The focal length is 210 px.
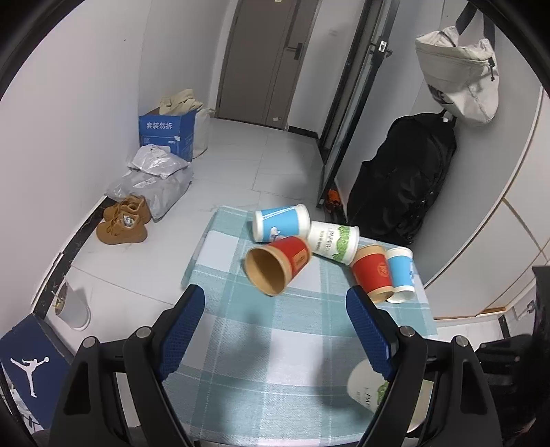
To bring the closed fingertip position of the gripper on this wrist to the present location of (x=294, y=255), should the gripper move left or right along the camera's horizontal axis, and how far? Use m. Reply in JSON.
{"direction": "right", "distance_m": 0.026}

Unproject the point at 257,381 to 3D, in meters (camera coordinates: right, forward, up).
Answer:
(-0.019, 0.193, -0.162)

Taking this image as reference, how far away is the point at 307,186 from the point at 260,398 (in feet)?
4.25

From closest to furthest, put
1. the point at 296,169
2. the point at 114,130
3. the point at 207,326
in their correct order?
the point at 207,326, the point at 114,130, the point at 296,169

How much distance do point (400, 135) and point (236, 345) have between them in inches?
23.64

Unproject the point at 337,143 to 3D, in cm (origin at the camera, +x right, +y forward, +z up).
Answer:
(39.0, 118.2, 55.9)

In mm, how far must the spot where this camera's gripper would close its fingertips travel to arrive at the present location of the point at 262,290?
157

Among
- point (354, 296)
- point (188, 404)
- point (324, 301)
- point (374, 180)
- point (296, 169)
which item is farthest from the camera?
point (296, 169)

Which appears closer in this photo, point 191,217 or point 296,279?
point 296,279

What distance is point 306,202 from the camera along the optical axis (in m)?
1.21

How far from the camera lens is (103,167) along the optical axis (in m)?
0.70

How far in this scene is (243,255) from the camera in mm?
320

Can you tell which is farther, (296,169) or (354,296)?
(296,169)

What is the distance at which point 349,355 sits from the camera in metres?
0.23

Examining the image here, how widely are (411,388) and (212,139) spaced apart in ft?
6.14

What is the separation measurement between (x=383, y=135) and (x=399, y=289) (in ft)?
2.54

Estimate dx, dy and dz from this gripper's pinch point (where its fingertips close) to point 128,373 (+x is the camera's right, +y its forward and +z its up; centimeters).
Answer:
(-4.9, -8.4, -1.2)

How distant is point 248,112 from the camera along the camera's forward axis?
2051mm

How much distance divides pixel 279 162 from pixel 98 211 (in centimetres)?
124.0

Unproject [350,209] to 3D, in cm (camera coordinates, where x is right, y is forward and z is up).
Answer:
(25.8, 68.3, 8.3)

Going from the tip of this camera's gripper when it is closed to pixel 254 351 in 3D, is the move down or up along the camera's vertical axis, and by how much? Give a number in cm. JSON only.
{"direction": "down", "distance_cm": 10.1}

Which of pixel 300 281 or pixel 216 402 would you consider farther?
pixel 300 281

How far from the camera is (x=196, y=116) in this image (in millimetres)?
1089

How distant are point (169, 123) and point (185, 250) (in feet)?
2.22

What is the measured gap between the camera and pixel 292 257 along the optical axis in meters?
0.27

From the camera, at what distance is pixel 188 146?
1.10 m

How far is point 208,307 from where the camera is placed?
245 millimetres
